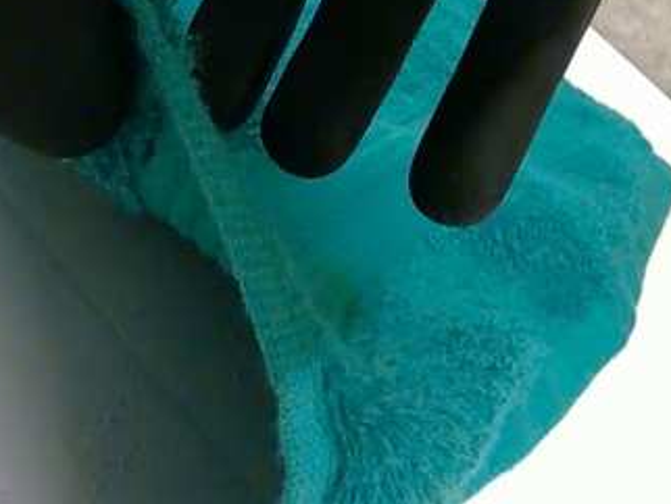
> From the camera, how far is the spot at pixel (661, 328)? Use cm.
Depth: 31.7 cm.
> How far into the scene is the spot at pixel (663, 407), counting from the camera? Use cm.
Somewhere near 27.7 cm.
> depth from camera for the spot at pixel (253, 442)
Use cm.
The spot at pixel (253, 442) sits about 15.8 cm away.
